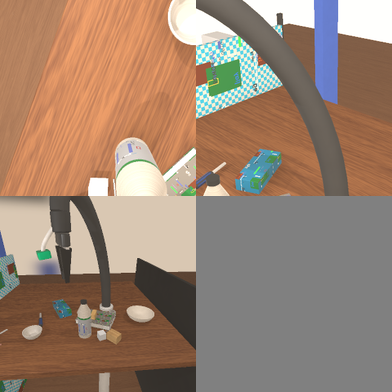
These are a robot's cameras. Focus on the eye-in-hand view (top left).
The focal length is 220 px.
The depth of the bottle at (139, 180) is 246 mm.
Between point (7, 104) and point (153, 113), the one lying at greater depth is point (7, 104).
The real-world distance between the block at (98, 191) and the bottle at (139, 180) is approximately 147 mm.
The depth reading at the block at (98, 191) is 370 mm.
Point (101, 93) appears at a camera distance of 386 mm.
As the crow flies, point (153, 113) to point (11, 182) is 286 mm.
